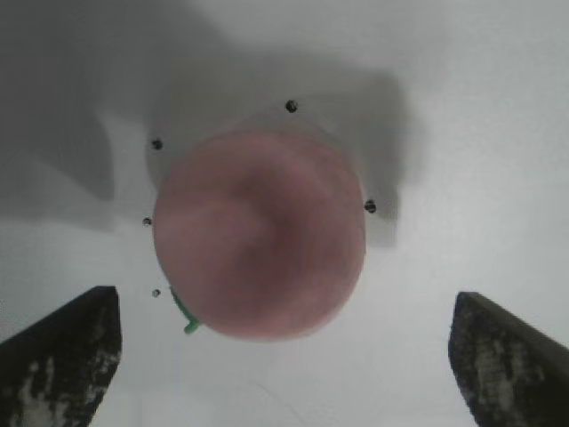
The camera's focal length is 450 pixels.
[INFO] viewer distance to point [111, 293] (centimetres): 11.4
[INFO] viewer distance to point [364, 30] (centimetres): 14.3
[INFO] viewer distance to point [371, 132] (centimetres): 15.2
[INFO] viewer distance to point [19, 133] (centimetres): 15.9
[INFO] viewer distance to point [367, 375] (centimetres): 17.9
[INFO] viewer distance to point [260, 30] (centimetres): 14.5
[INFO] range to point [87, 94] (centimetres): 15.3
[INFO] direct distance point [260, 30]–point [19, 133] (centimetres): 9.0
